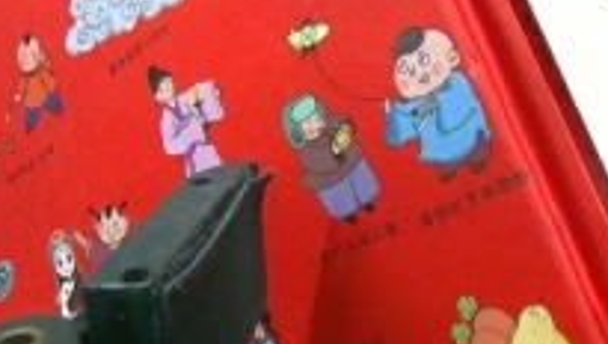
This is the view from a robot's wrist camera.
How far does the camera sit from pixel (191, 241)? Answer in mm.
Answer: 86
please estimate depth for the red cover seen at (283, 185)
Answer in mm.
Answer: 103
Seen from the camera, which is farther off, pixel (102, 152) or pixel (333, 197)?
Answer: pixel (102, 152)
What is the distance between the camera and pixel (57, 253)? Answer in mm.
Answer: 160
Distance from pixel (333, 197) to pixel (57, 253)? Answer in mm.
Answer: 89
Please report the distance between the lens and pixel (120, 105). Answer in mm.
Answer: 134
